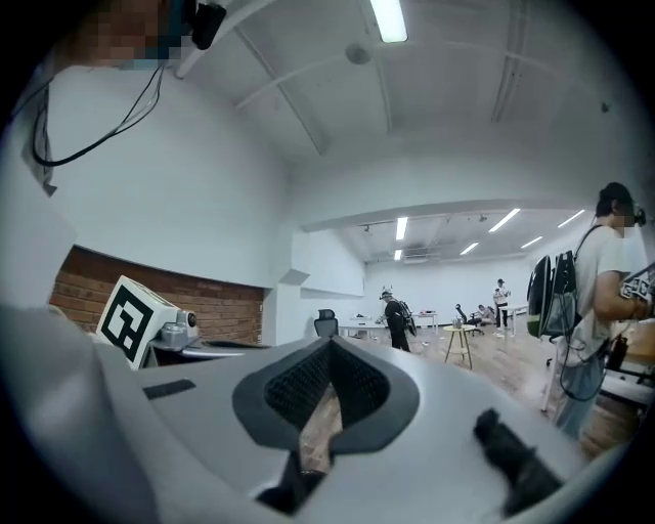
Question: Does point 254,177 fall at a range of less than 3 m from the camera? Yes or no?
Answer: yes

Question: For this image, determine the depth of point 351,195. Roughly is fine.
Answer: 1.6 m

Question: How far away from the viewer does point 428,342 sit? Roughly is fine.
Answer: 3.8 m

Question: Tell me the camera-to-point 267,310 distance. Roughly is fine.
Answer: 1.5 m

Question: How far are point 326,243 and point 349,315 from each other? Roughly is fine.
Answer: 2.7 m

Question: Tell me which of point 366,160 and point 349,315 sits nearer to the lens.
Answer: point 366,160

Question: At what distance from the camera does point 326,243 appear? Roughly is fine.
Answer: 3.1 m

